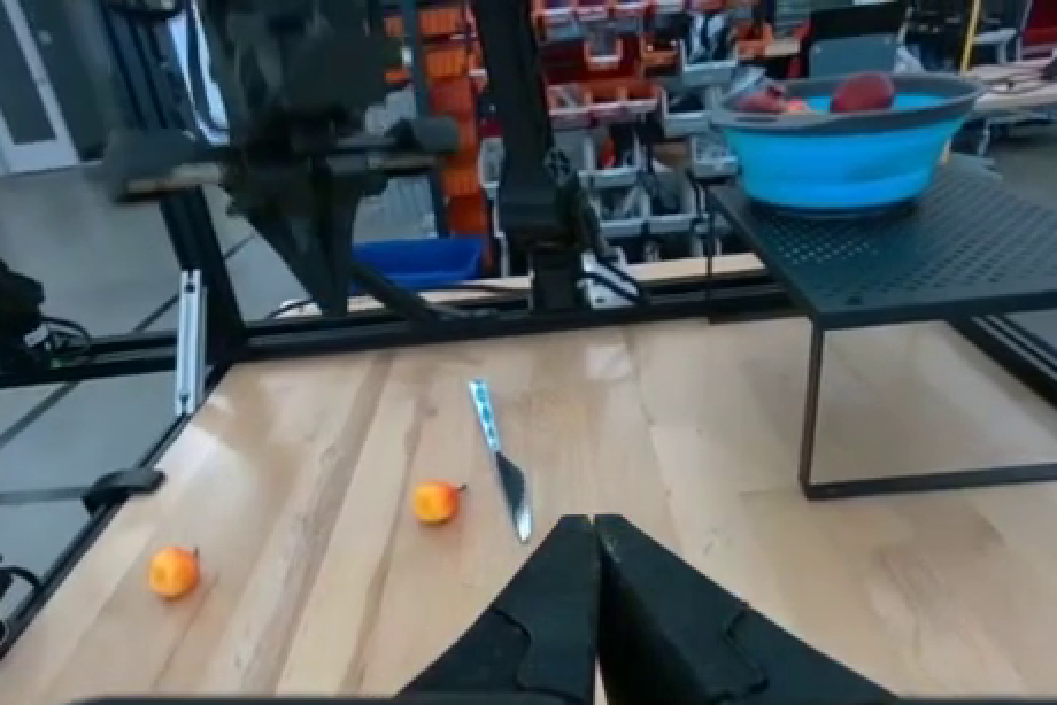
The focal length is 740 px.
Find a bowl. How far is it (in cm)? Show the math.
Pixel: (826, 161)
Endpoints: (733, 150), (949, 138)
Apparent span = sqrt((949 - 733)**2 + (150 - 138)**2) = 216 px
Physical span ~ 14.9 cm
Distance from the camera = focal length * physical span / apparent span = 740 * 14.9 / 216 = 51.0 cm
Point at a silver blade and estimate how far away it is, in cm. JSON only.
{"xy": [515, 485], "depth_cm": 54.2}
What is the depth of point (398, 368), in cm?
74.4
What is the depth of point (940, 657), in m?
0.369
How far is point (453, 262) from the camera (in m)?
2.492
